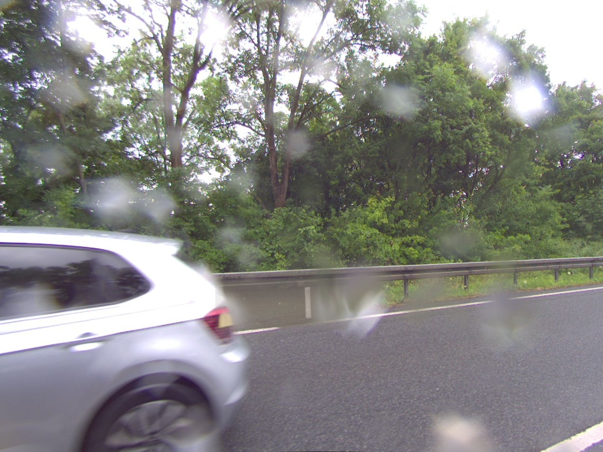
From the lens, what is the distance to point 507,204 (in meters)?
15.8

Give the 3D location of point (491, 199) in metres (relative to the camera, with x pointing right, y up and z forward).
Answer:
(8.12, 1.10, 15.42)

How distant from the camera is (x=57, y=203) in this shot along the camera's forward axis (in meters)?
7.12

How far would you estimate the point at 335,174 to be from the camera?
14.9m

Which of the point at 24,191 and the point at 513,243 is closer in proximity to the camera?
the point at 24,191

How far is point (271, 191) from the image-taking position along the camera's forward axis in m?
14.5

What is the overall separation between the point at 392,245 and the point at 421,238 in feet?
3.91

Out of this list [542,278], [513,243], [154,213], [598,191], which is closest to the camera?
[154,213]

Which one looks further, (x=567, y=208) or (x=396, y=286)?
(x=567, y=208)

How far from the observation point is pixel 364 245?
36.3 ft

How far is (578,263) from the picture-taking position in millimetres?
11322

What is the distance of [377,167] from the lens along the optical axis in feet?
42.2

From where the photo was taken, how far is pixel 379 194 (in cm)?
1251

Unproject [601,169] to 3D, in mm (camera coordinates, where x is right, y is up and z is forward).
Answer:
(15317, 2775, 18026)

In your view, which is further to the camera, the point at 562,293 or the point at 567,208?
the point at 567,208

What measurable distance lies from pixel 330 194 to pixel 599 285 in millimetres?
8362

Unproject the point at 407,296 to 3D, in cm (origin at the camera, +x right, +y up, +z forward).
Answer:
(226, -144, 773)

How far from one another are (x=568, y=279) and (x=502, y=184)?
18.0 ft

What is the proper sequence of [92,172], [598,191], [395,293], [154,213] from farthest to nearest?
[598,191] > [92,172] > [154,213] > [395,293]

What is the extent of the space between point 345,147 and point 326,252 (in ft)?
14.5

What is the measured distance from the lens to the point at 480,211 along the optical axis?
15016 mm

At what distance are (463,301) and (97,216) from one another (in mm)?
8042

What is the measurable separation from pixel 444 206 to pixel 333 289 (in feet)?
17.9
